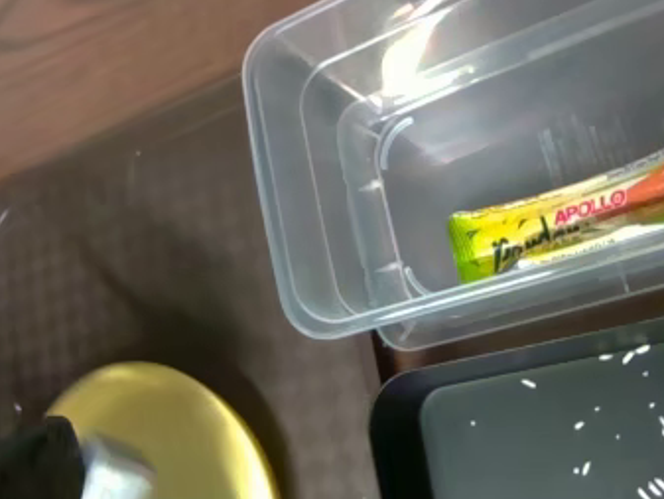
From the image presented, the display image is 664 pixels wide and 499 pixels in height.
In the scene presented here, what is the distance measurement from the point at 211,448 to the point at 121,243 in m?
0.147

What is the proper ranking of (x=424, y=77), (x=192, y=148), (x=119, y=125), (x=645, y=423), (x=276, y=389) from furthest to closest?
(x=119, y=125) → (x=192, y=148) → (x=276, y=389) → (x=424, y=77) → (x=645, y=423)

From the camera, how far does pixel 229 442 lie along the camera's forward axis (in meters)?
0.358

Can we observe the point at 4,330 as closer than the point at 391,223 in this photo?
No

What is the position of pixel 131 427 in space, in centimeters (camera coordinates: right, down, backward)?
(-11.8, 10.5, -39.2)

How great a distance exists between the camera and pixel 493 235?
0.959ft

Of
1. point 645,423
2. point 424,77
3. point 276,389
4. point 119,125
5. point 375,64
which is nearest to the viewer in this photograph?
point 645,423

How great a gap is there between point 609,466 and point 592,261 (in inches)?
4.34

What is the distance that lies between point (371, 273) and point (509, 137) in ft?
0.319

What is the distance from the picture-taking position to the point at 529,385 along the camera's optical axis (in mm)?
292

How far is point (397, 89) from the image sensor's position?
32.4cm

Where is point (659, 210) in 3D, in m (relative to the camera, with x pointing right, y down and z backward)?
(0.140, -0.017, -0.262)

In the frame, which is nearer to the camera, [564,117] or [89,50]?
[564,117]

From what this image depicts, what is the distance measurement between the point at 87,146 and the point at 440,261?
10.44 inches

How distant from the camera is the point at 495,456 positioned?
11.61 inches

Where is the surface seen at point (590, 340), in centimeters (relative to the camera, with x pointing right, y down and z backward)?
(11.7, 4.1, -28.1)

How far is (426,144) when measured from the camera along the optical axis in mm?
335

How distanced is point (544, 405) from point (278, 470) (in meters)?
0.147

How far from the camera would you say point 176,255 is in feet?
1.319

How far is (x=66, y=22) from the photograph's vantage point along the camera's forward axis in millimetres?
489

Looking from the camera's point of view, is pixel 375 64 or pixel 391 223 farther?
pixel 391 223

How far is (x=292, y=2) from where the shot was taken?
394mm

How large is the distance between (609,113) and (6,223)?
0.411m
